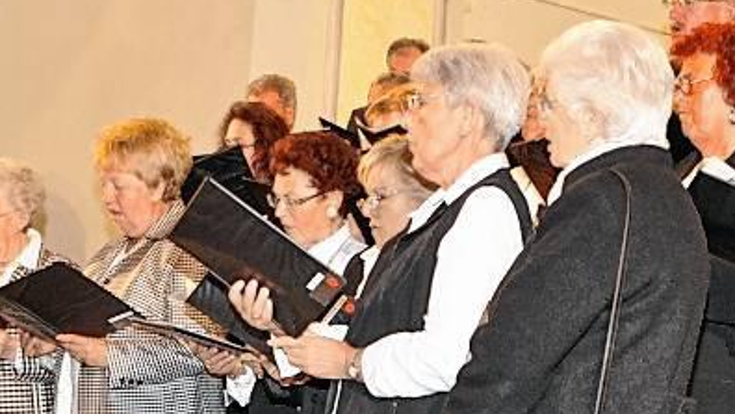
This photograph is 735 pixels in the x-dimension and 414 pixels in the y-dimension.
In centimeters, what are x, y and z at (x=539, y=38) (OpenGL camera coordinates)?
(89, 87, -954)

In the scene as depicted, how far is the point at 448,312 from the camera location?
11.3 feet

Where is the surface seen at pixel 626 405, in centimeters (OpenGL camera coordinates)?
(43, -33, -301)

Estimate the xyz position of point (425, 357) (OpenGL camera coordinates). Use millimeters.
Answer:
(109, -280, -3436)

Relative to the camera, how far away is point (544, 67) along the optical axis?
3.27 meters

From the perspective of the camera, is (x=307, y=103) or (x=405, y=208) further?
(x=307, y=103)

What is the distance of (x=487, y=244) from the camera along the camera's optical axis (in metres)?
3.48

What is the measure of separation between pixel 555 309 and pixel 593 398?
16cm

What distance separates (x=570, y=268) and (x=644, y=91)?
1.29 ft

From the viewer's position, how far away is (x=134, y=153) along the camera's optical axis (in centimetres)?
492

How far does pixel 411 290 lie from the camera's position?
364cm

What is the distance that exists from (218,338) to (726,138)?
4.23 feet

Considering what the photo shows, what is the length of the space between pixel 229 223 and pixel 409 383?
0.66m

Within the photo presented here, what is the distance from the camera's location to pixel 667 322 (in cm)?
304

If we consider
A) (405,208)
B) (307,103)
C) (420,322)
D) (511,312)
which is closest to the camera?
(511,312)

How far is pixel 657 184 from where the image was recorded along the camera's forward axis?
10.1 ft

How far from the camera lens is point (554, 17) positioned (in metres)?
9.65

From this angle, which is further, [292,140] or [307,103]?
[307,103]

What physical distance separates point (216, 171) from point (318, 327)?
1.56m

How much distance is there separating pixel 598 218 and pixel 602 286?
0.11 meters

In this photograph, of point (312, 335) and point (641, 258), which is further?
point (312, 335)

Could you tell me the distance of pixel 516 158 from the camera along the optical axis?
4.48 m

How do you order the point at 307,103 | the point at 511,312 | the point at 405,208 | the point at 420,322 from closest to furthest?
the point at 511,312 < the point at 420,322 < the point at 405,208 < the point at 307,103
